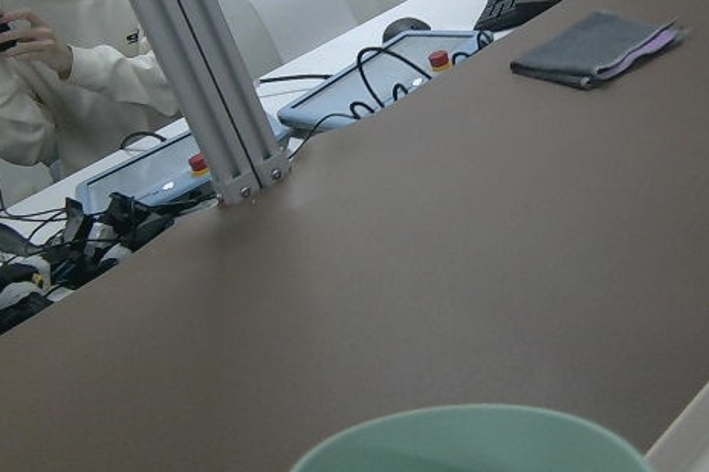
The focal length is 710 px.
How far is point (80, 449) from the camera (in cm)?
41.2
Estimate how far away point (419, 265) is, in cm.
47.1
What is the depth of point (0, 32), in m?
1.26
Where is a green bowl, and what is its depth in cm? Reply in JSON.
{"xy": [468, 451], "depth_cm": 19.3}
